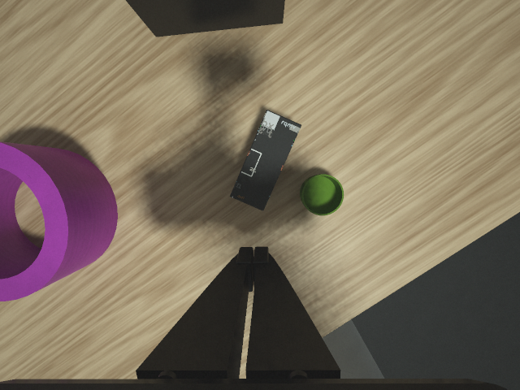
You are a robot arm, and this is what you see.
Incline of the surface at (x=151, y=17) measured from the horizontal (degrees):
90 deg
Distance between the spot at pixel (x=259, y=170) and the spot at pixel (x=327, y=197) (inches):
2.5 inches
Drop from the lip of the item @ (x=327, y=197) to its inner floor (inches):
0.5 inches
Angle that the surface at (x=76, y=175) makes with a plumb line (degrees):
0 deg
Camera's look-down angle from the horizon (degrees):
84 deg
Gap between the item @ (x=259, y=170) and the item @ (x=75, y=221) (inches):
4.0 inches
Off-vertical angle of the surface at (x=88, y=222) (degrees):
0 deg
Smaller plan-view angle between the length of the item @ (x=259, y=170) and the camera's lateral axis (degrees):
66 deg
